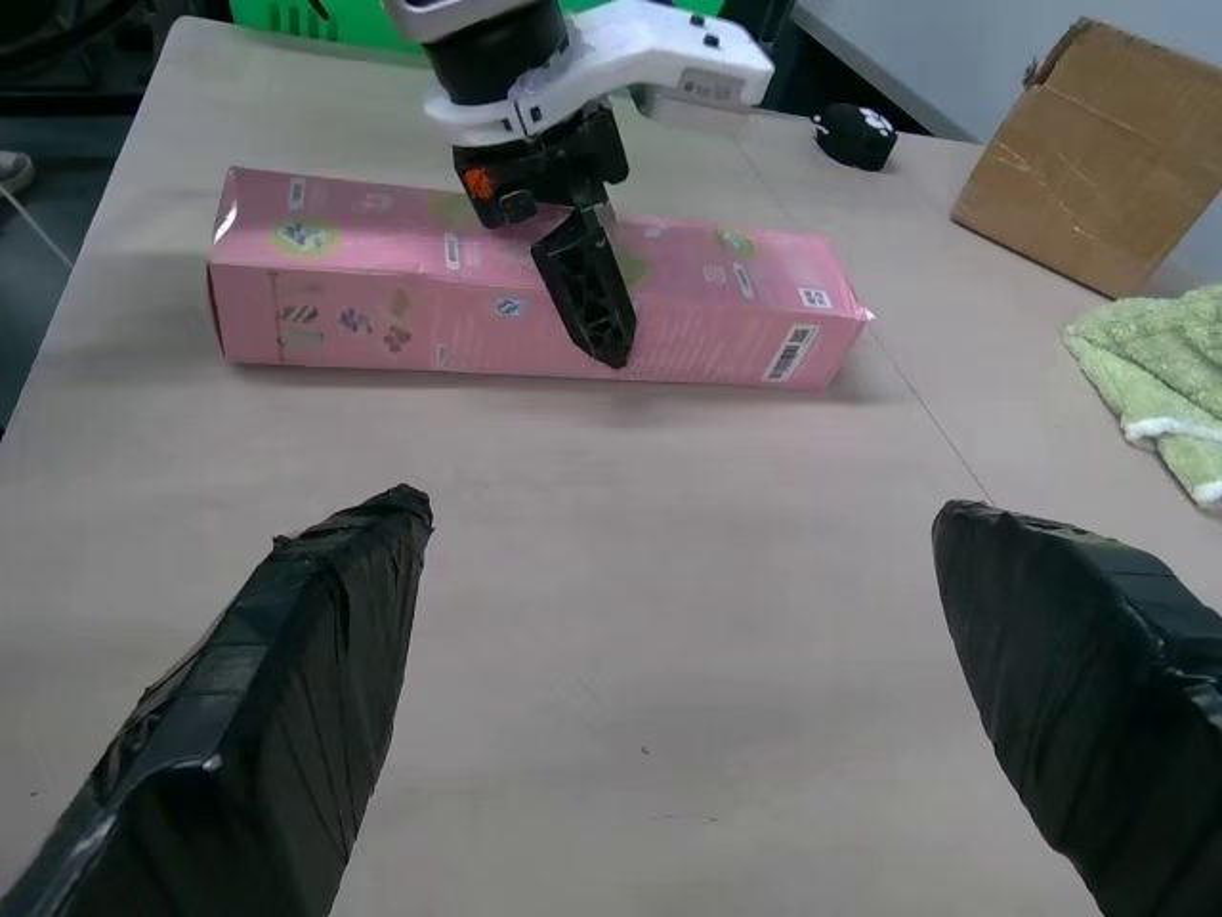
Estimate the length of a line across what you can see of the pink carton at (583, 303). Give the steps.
True size ≈ 27.1 cm
Opposite edges: (211, 262), (858, 334)
Size in pixels = sqrt((858 - 211)^2 + (334 - 262)^2) = 651 px
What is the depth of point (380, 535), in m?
0.085
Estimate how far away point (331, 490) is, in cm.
26.6
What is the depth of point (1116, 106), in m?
0.470
